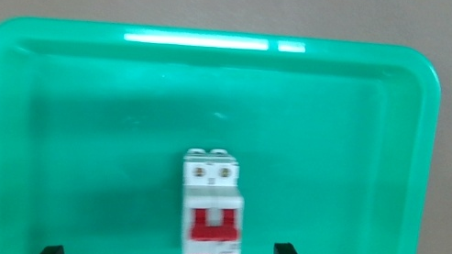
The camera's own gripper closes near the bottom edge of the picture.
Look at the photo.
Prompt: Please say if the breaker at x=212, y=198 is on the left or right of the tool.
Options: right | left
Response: right

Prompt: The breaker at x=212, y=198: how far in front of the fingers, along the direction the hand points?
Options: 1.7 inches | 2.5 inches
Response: 2.5 inches

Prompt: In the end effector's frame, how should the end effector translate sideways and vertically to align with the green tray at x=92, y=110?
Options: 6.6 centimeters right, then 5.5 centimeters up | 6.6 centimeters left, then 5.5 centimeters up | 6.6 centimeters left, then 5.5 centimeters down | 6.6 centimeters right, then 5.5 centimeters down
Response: 6.6 centimeters left, then 5.5 centimeters up

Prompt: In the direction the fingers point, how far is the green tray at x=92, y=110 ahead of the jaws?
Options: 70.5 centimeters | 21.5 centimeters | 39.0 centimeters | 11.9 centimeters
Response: 11.9 centimeters

